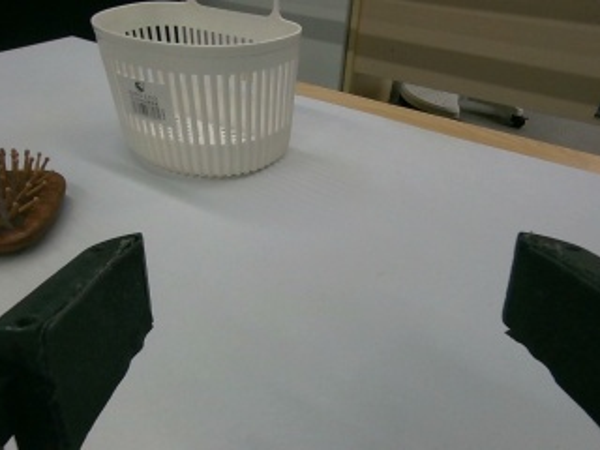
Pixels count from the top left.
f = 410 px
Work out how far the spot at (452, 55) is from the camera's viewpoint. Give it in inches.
Roughly 51.5 inches from the viewpoint.
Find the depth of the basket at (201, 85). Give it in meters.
It's about 0.266 meters away.
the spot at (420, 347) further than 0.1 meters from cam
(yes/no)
yes
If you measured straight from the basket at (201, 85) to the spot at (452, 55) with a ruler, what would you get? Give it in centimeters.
The distance is about 126.4 centimeters.
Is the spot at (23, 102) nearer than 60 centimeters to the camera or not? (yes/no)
yes
